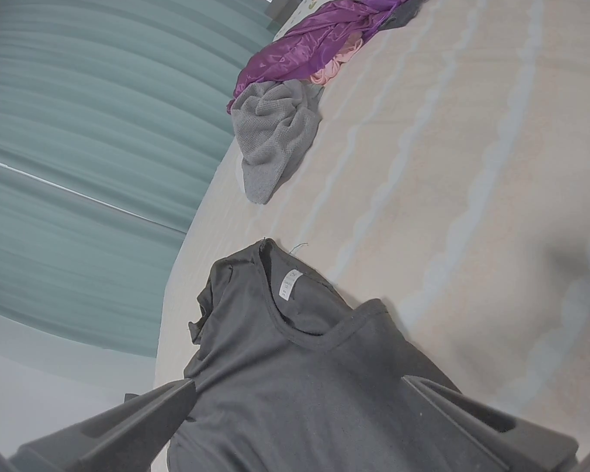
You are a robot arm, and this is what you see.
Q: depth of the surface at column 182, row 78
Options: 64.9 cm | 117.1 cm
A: 117.1 cm
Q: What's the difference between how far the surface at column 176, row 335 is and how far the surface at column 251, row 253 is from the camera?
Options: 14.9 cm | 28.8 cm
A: 28.8 cm
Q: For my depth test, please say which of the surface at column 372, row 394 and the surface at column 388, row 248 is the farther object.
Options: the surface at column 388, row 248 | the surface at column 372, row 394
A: the surface at column 388, row 248
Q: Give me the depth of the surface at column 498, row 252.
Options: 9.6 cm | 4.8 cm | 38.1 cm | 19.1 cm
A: 9.6 cm
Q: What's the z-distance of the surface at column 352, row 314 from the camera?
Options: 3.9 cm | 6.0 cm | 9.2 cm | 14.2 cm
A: 14.2 cm
